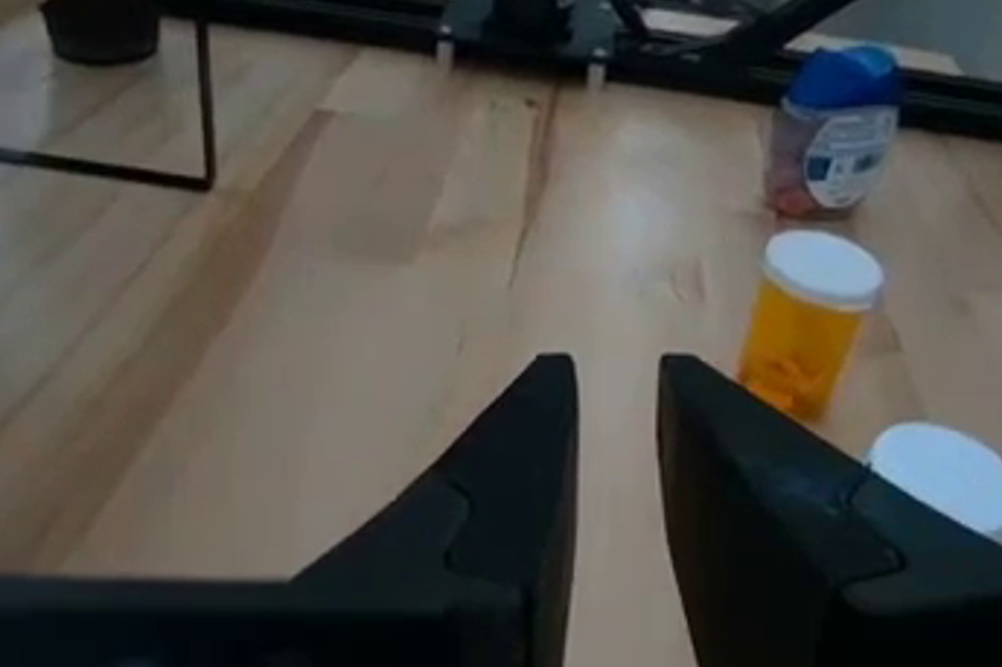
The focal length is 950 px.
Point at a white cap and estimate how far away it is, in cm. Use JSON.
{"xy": [817, 263], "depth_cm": 36.5}
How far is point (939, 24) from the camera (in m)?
3.354
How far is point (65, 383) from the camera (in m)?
0.350
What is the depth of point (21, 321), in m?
0.375
